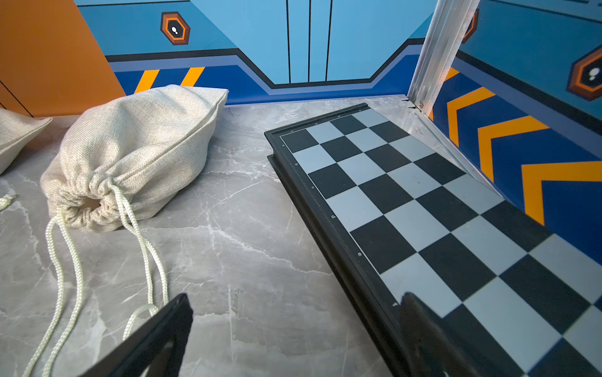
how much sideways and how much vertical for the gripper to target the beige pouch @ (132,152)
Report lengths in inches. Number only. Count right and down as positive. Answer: [-5.8, -1.0]
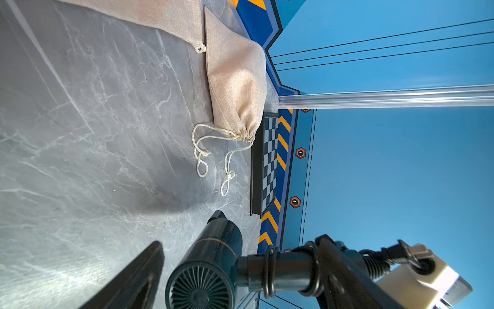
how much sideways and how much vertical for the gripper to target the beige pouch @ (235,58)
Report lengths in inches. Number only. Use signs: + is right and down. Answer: [-0.4, -3.4]
